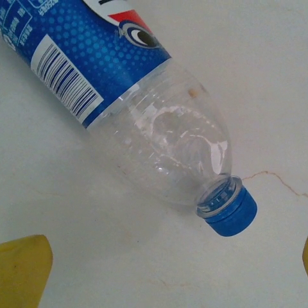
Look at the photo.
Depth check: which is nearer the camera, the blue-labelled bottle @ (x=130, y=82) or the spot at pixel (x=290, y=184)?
blue-labelled bottle @ (x=130, y=82)
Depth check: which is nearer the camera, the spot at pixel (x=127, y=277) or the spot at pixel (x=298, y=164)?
spot at pixel (x=127, y=277)
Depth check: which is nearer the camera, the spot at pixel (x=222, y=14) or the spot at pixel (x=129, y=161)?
spot at pixel (x=129, y=161)
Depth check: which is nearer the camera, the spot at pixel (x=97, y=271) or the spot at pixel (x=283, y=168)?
spot at pixel (x=97, y=271)
